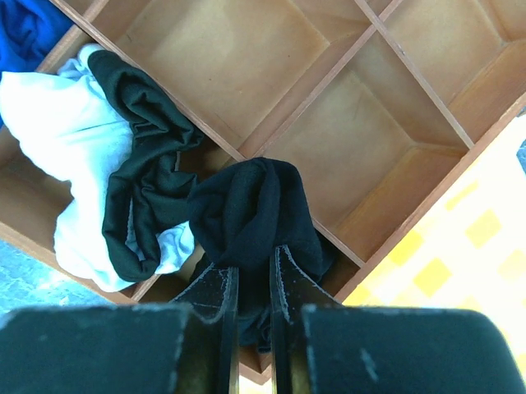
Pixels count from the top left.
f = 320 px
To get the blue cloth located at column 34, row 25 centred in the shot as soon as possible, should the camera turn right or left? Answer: left
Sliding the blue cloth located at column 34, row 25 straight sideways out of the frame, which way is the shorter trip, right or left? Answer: left
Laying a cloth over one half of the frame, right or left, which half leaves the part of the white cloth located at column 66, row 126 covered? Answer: left
